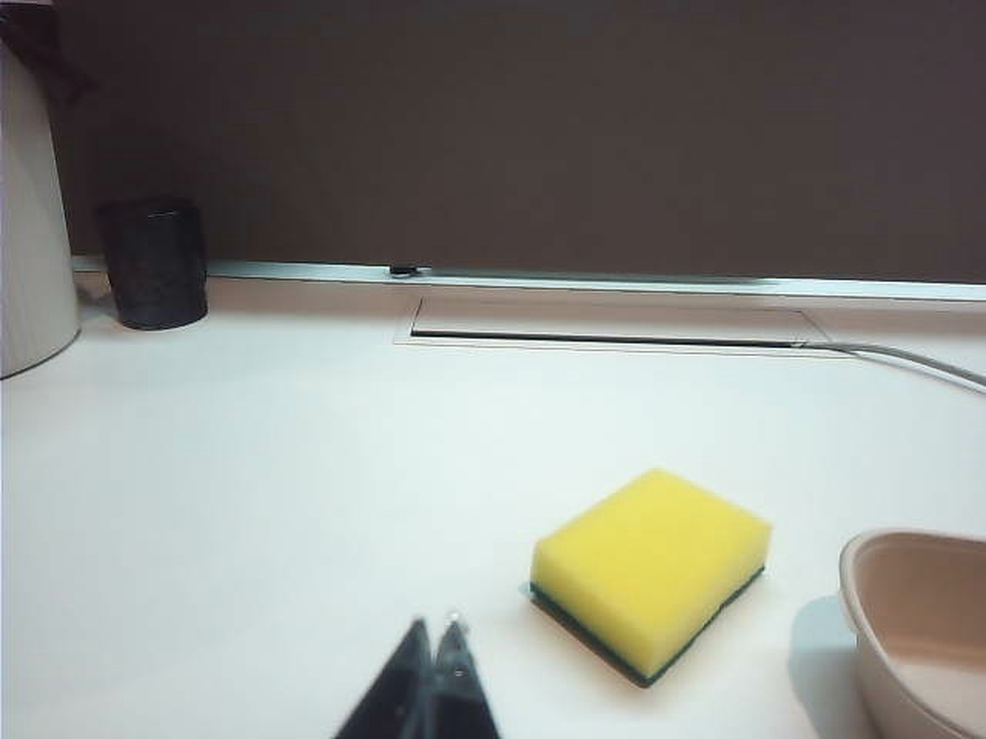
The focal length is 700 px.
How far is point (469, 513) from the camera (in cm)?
39.0
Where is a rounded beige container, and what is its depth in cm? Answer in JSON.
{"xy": [39, 307], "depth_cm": 52.6}
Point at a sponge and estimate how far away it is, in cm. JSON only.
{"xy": [638, 573], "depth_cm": 30.6}
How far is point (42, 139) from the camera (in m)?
0.501
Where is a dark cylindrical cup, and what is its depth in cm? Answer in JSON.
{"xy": [151, 234], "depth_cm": 57.9}
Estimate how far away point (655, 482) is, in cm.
36.9
